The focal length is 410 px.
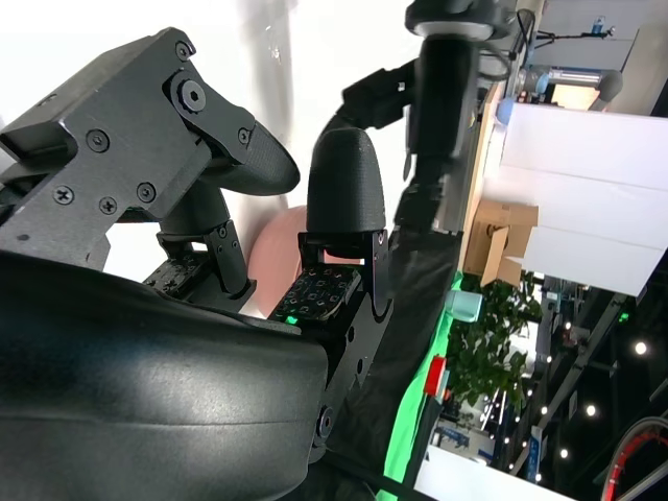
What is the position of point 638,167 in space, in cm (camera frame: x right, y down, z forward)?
(136.9, -39.0, 184.8)

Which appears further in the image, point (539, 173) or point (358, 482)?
point (539, 173)

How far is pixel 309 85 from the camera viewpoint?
35.6cm

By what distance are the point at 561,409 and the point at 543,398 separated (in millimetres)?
252

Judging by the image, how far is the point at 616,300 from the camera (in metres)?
4.605

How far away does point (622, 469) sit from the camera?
446.4cm

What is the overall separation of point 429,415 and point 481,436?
4.488 m

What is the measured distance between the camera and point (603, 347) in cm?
493.2

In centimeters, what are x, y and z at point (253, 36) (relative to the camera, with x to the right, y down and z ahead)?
(-5.6, -14.4, 27.2)

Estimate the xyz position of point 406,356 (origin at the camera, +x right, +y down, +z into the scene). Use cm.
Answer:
(17.2, 25.4, 101.7)

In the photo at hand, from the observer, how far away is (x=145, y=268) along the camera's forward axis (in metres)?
0.239

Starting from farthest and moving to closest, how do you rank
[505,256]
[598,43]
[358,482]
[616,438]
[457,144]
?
[616,438] → [598,43] → [505,256] → [358,482] → [457,144]

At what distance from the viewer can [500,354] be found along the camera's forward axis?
12.949ft

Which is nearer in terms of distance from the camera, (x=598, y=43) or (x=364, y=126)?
(x=364, y=126)

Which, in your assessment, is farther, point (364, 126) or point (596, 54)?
point (596, 54)

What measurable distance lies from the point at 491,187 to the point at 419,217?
200.2 cm

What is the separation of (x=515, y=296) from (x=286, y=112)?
410.0 centimetres

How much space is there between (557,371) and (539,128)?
4.398m

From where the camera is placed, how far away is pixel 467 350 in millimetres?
3843

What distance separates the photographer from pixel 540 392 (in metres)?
5.283

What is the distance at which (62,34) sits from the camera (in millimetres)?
163

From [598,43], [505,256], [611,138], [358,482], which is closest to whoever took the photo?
[358,482]

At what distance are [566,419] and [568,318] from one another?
126.8 centimetres
